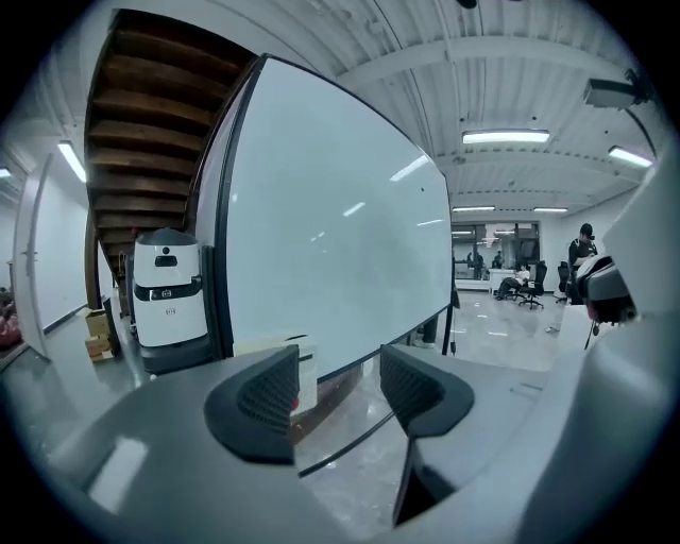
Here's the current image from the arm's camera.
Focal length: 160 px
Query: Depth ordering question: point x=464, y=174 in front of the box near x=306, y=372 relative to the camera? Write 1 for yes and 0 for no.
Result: 0
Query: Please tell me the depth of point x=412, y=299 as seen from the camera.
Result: About 60.1 centimeters from the camera.
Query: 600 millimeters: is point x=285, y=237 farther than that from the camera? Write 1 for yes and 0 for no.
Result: 0
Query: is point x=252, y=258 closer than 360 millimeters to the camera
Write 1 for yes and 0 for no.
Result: 1
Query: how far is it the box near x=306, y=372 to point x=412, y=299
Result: It comes to 51.5 centimeters.
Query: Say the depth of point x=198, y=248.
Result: Looks like 108.7 centimeters.
